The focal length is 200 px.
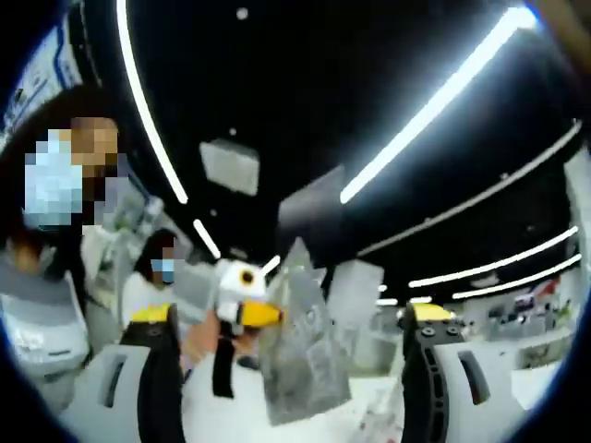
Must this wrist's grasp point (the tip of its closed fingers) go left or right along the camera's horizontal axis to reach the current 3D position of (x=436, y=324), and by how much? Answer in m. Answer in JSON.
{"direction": "right", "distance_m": 0.059}

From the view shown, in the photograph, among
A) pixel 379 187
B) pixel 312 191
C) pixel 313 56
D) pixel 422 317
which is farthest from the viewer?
pixel 379 187

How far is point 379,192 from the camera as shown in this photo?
9.279 ft

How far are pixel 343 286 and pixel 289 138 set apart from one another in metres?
3.686

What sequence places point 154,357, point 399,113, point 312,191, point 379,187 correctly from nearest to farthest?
1. point 154,357
2. point 312,191
3. point 399,113
4. point 379,187

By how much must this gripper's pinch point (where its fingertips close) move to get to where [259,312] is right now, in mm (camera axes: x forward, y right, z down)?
(43, -43, 31)

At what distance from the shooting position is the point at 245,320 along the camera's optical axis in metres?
0.168

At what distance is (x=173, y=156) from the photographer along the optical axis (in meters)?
3.256

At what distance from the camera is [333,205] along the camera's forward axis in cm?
84.9

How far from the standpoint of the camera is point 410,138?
59.25 inches

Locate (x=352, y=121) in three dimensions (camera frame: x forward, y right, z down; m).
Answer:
(1.996, 0.688, -1.160)

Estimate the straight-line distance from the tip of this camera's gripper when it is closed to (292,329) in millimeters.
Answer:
43

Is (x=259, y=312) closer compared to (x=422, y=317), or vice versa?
(x=422, y=317)

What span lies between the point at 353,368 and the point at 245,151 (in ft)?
12.813

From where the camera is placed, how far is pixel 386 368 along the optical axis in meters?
2.145

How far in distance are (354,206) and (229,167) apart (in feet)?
7.130

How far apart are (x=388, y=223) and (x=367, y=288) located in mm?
1936

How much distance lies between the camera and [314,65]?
4.987 ft

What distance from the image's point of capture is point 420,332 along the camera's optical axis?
6.6 centimetres

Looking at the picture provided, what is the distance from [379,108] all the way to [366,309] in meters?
4.185

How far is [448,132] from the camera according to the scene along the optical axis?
1.556 meters

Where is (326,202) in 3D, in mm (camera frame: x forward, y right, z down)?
(905, 156, -87)

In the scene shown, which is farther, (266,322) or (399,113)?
(399,113)

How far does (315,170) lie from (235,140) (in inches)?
50.07

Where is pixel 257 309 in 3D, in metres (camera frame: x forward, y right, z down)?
(0.173, -0.034, 0.085)

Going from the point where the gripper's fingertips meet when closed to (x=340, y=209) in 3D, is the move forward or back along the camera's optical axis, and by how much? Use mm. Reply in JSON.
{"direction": "forward", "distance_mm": 676}

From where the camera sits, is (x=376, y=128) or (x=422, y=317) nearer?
(x=422, y=317)
